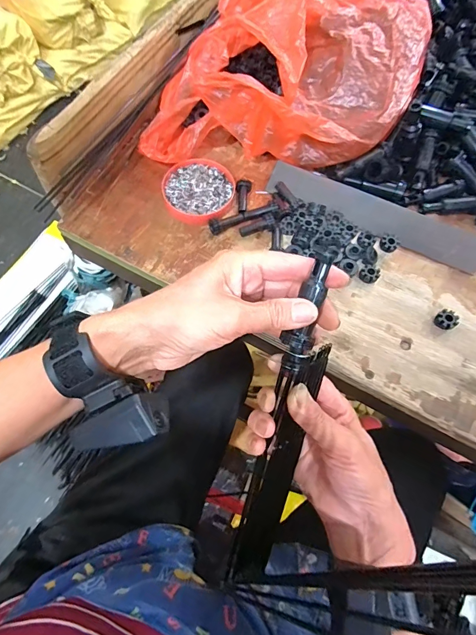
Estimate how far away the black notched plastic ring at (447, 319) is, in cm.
36.1
